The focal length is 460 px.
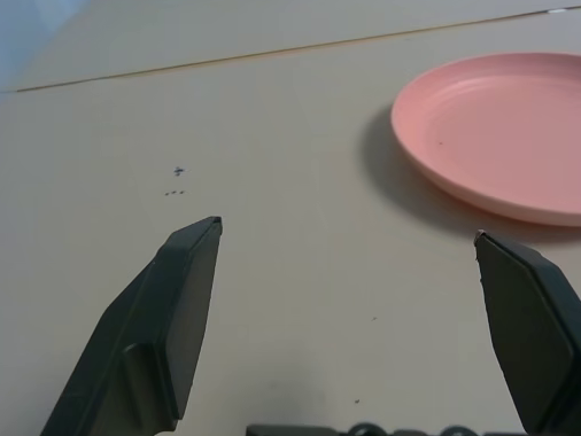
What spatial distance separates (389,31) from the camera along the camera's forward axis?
1.536 ft

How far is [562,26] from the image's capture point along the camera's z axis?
417 mm

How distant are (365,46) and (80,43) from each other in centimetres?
36.0

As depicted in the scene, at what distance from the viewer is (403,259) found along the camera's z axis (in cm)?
24.2

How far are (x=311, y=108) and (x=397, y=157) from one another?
100 mm

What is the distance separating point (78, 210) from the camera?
0.315m

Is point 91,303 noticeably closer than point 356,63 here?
Yes

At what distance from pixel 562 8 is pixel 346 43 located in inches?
8.79

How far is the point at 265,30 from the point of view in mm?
519

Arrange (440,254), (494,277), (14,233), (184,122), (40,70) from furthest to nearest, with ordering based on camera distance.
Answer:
(40,70) > (184,122) > (14,233) > (440,254) > (494,277)

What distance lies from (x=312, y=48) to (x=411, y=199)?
25.5 centimetres

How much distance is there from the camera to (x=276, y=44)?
1.585ft

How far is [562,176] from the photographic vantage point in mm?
268

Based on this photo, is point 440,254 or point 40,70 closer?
point 440,254

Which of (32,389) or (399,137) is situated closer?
(32,389)

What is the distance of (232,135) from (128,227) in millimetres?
111

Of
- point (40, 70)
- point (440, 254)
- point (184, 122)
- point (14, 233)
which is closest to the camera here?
point (440, 254)

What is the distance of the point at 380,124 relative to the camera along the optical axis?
1.113ft

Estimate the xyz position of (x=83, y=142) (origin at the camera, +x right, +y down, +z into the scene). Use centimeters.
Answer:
(-17.2, -6.3, 38.3)

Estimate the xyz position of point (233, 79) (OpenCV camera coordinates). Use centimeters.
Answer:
(-5.4, -13.2, 43.3)

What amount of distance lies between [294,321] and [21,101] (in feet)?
1.308

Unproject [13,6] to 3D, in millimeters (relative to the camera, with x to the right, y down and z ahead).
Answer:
(-445, -341, 742)

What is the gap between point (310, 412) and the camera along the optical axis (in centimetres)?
19.2
